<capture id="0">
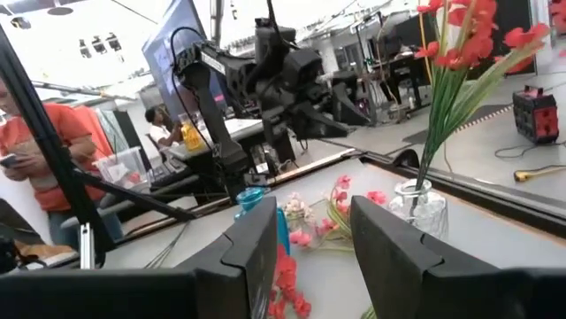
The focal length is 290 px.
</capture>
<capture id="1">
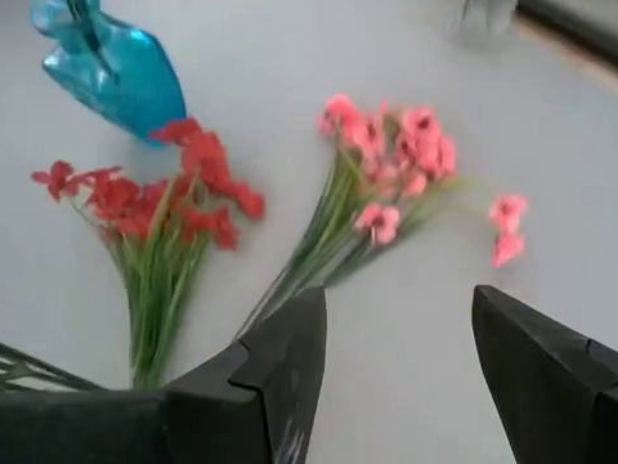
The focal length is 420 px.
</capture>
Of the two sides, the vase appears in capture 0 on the right.
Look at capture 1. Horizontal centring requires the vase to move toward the right.
